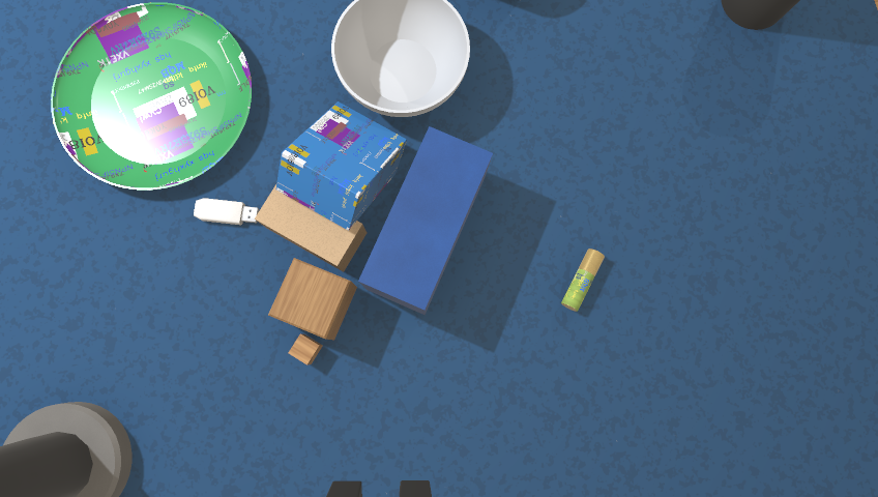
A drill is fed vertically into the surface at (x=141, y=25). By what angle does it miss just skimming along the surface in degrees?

67

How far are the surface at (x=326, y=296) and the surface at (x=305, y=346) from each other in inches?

1.9

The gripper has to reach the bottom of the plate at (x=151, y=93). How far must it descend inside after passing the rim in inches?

0.5

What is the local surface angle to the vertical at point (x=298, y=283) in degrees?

90

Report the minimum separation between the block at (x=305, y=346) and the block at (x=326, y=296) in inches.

0.2

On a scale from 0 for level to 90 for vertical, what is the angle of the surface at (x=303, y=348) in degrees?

0

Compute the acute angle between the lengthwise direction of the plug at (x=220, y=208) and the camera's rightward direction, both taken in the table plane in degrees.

6

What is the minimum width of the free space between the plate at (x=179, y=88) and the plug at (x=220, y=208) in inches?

0.7

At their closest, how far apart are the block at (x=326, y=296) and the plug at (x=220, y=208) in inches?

2.1

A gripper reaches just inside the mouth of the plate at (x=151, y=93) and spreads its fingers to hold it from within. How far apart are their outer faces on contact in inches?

6.2

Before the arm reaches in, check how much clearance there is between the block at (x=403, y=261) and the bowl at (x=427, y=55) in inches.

0.8

